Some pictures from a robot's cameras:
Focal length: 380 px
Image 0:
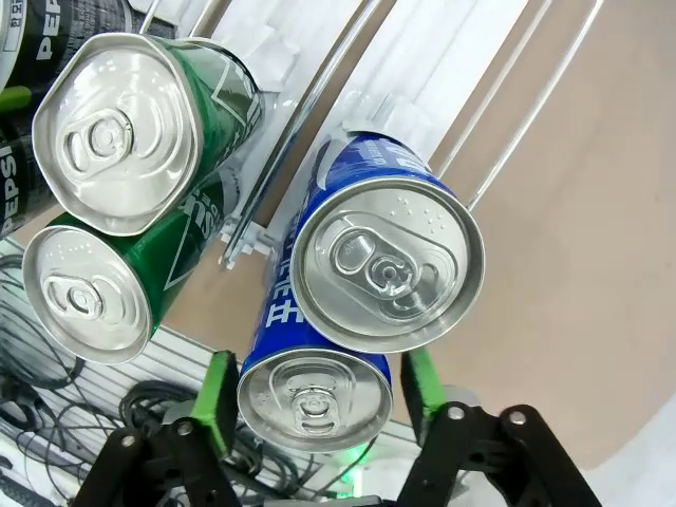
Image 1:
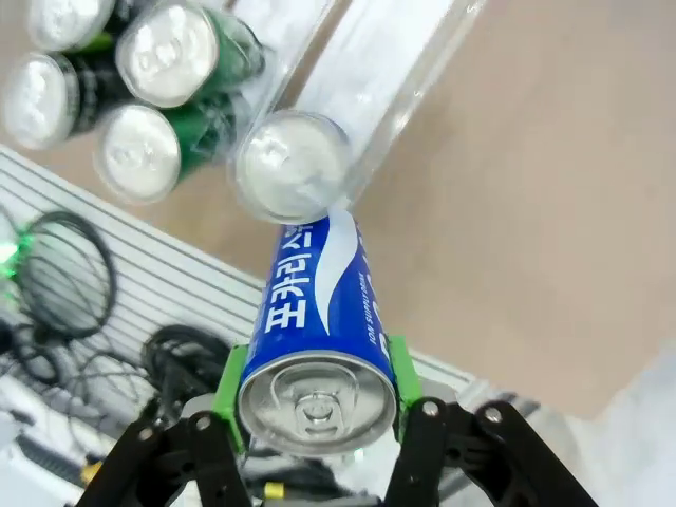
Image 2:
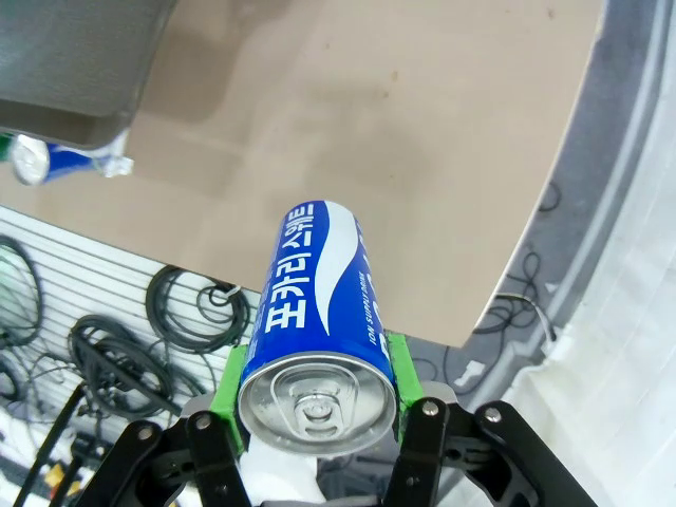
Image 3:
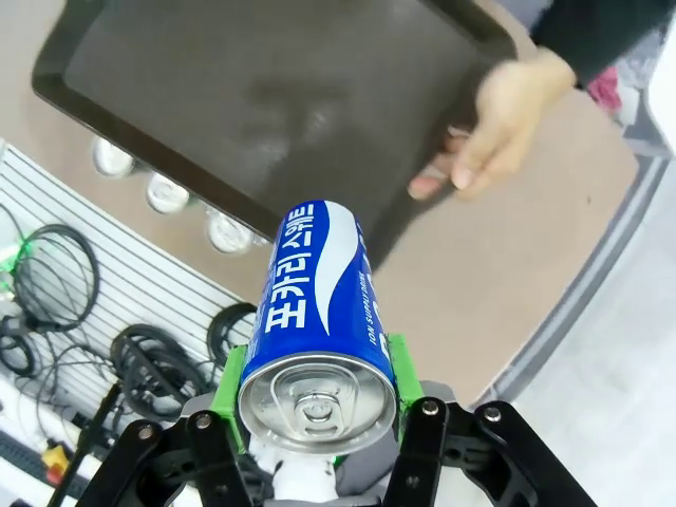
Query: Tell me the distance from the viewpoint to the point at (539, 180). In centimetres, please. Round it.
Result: 55 cm.
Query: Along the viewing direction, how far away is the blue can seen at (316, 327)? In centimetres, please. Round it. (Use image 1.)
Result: 12 cm.
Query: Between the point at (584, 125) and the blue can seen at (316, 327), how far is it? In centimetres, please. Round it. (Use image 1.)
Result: 31 cm.
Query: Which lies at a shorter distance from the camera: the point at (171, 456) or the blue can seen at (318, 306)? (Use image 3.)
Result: The point at (171, 456).
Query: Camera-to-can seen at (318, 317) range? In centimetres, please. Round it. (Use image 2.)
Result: 13 cm.
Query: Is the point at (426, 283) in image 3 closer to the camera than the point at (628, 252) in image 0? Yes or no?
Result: No.
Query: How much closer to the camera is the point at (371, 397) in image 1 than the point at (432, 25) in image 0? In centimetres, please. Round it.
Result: 6 cm.
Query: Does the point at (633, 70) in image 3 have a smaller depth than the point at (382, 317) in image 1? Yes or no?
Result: No.
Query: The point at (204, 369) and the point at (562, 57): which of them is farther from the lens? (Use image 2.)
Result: The point at (204, 369).
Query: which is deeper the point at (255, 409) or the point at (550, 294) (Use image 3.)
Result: The point at (550, 294).
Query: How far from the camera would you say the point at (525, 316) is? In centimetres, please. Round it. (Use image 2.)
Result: 157 cm.
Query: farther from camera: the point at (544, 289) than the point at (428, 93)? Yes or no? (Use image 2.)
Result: Yes.
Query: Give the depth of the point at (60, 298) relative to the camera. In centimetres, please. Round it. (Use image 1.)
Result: 56 cm.
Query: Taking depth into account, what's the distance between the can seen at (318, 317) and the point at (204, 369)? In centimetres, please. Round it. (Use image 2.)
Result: 62 cm.
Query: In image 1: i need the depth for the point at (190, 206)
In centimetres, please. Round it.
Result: 33 cm.
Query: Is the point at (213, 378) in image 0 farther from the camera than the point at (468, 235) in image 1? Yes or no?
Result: No.
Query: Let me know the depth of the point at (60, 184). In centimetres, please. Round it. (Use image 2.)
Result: 39 cm.
